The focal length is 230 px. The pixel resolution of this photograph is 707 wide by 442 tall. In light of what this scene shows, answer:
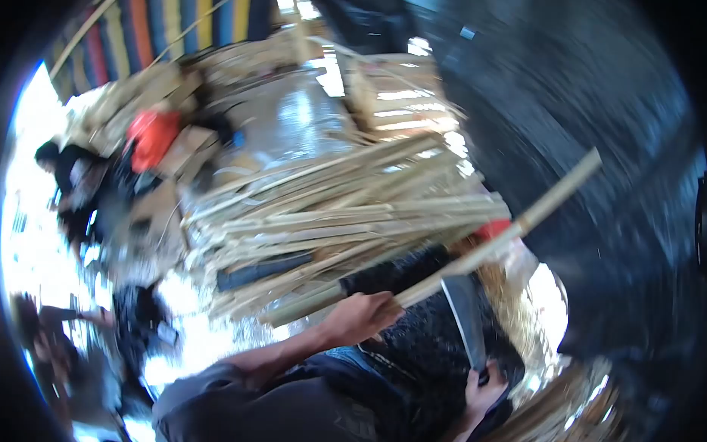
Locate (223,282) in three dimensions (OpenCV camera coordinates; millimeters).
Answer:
(-384, 177, 595)

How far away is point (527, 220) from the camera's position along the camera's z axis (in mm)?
351

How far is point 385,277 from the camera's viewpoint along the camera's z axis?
22.68 inches

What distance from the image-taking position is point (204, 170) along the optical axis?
80.9 cm

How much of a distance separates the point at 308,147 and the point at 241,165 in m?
0.282

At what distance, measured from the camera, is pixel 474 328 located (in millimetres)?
296

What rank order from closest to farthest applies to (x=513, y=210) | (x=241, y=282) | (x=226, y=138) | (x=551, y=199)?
(x=551, y=199)
(x=241, y=282)
(x=513, y=210)
(x=226, y=138)

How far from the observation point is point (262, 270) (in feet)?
2.030

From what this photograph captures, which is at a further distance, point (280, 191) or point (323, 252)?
point (280, 191)

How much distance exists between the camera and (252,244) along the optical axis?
644mm

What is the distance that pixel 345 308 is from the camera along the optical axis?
386mm

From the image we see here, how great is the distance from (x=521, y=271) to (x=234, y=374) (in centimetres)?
118.9

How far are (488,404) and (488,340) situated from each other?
229 millimetres

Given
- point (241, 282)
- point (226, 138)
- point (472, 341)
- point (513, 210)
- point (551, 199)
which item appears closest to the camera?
point (472, 341)

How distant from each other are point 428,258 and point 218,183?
0.805 m

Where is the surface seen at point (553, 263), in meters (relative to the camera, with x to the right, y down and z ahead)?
(0.819, 0.166, 0.676)

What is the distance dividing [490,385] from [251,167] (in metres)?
0.988

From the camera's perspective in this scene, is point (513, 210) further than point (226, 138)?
No

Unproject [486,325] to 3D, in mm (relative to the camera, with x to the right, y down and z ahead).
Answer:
(375, 293, 529)

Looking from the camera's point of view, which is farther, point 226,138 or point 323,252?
point 226,138

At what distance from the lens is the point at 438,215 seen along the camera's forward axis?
722mm

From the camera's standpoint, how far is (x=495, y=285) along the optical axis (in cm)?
100.2

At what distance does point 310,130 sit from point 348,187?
0.361 metres
